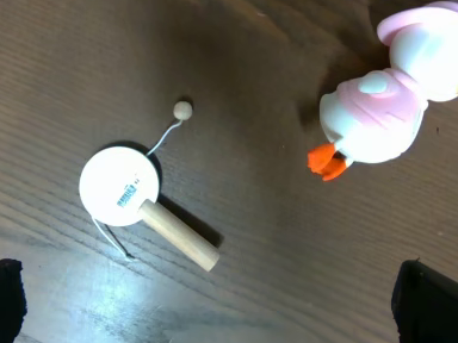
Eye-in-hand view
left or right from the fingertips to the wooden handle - Left
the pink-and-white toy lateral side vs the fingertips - Right
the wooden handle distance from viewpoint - 0.243 metres
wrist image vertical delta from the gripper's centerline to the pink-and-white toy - Up 0.033 metres
